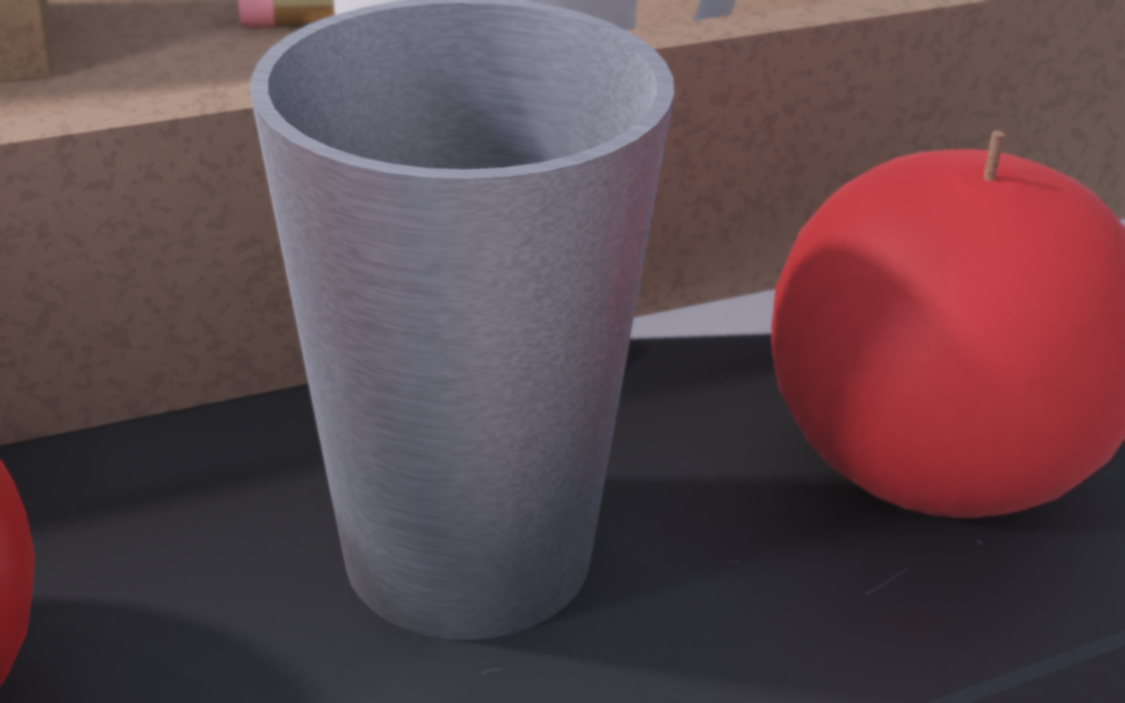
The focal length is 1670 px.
| deeper object, the point at (150, 445) vs the cup @ (464, 286) | The point at (150, 445) |
| 3D dist the cup @ (464, 286) to the point at (695, 219) | 16 cm |
| sensor-to-point at (672, 547) distance | 36 cm |
| est. distance the point at (504, 35) to the point at (672, 547) | 11 cm |
| camera depth of the point at (504, 35) | 33 cm |
| the point at (695, 219) z distance from camera | 42 cm |
| depth to the point at (293, 25) | 57 cm |
